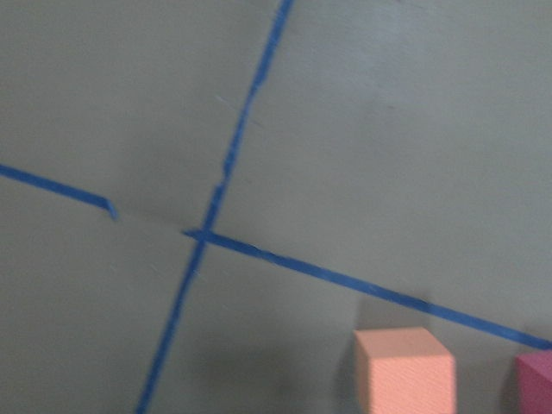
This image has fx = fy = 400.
**Question:** how about point <229, 42>, is it farther than 20 centimetres from the camera
Answer yes or no.
**Answer:** Yes

**Question:** Could you estimate how far point <401, 140> is from the camera? Answer in a sentence.
**Answer:** I'd say 34 centimetres.

**Question:** How far does point <32, 108> lie from the point of view of this shot? Answer in a sentence.
**Answer:** It's 35 centimetres away.

**Question:** Say the depth of point <272, 186>. Tell me briefly.
**Answer:** Maybe 34 centimetres.

**Question:** What's the distance from my viewpoint to point <218, 355>? Answer in a sentence.
**Answer:** That's 35 centimetres.

